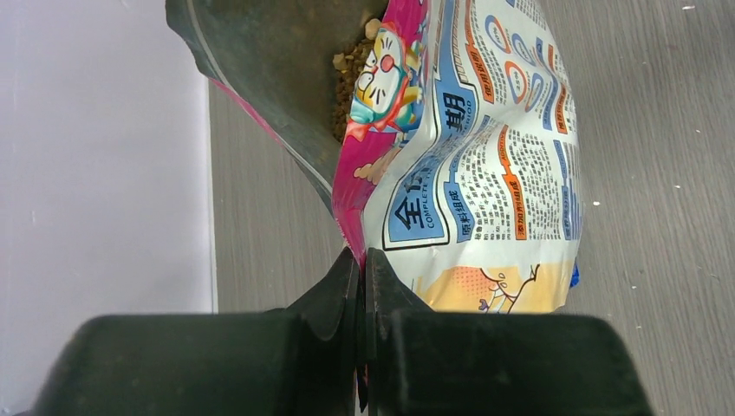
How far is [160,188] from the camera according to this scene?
54.5 centimetres

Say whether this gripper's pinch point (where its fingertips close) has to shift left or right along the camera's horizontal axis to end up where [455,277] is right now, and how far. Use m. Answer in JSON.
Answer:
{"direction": "right", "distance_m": 0.045}

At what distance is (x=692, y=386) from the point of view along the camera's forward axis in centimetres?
31.1

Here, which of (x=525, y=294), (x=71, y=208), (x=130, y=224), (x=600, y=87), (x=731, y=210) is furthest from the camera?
(x=130, y=224)

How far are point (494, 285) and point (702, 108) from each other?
288mm

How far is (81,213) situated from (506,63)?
49.9cm

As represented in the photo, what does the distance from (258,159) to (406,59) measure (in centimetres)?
46.0

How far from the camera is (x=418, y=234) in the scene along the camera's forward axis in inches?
6.47

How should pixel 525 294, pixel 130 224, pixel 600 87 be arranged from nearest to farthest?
1. pixel 525 294
2. pixel 600 87
3. pixel 130 224

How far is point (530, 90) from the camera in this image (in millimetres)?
221

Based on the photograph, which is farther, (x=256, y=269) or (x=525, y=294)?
(x=256, y=269)

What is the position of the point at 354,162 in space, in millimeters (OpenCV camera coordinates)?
(-4, -15, 122)

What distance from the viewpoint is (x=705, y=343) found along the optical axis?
1.013 feet

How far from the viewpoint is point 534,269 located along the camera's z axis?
212mm

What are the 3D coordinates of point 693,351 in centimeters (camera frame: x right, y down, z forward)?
(27.4, 12.0, 31.2)

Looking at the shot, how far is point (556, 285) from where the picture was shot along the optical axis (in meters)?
0.229

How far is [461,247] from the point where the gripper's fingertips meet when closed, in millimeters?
57

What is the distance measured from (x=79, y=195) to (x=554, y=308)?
0.522 metres

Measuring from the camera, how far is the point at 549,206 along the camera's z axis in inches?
9.12

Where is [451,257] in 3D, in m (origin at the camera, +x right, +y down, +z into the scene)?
(0.039, 0.023, 0.177)

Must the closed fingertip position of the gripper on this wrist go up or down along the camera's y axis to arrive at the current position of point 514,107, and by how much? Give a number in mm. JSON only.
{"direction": "up", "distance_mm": 74}

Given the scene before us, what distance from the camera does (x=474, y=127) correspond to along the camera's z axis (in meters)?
0.178

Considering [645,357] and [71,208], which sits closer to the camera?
[645,357]

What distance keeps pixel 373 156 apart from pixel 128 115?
52.6 centimetres

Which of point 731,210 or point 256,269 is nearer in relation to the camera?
point 731,210

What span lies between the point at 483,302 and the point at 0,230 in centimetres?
48.2

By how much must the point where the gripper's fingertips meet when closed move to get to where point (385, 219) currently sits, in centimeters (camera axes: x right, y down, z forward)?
(1.0, -1.4, 0.5)
